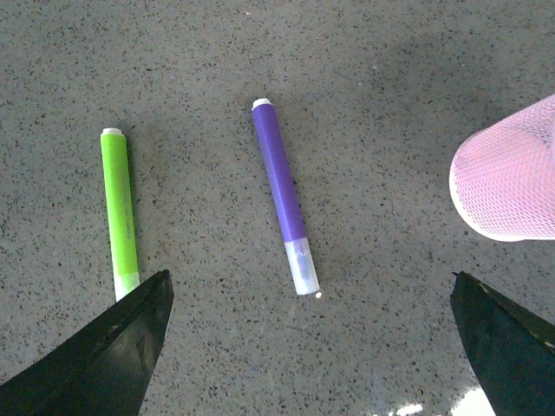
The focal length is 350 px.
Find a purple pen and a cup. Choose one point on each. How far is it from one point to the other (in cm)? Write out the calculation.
Purple pen: pixel (281, 200), depth ≈ 22.4 cm
Cup: pixel (512, 182), depth ≈ 18.0 cm
Offset in the image plane ≈ 12.1 cm
Depth offset = 22.4 - 18.0 = 4.4 cm
Distance = √(offset in the image plane² + depth offset²) = √(12.1² + 4.4²) = 12.9 cm
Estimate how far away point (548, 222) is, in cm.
16.7
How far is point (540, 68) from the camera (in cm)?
25.0
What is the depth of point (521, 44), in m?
0.251
